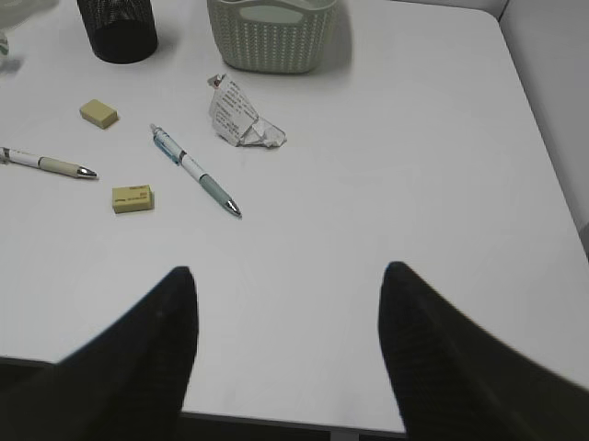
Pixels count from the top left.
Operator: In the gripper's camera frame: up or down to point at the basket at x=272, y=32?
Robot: up
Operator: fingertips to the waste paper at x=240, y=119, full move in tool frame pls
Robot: 45 millimetres to the left / 37 millimetres down / 347 millimetres forward
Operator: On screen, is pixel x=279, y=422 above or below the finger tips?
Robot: below
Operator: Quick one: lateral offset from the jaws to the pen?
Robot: 86 millimetres to the left
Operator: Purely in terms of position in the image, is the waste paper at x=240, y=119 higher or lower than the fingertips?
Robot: higher
